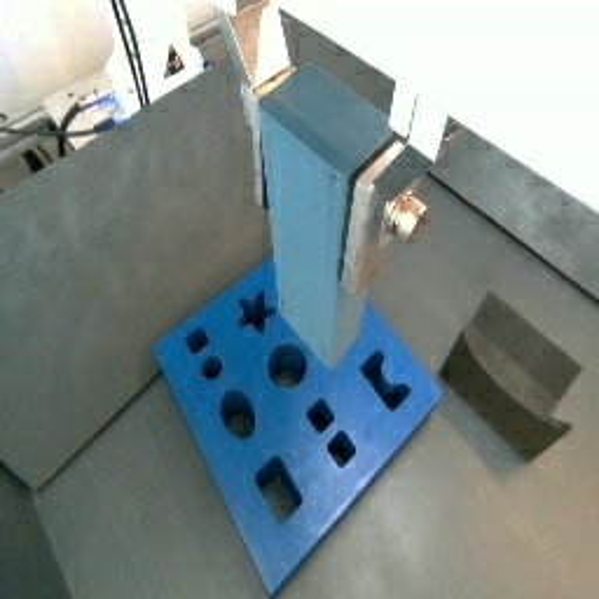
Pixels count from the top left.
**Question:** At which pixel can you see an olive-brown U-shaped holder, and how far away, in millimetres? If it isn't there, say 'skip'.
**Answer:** (511, 370), 460 millimeters

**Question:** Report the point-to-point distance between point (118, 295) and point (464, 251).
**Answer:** 485 millimeters

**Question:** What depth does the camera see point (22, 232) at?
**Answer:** 353 millimeters

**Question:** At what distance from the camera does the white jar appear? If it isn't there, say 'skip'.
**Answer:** skip

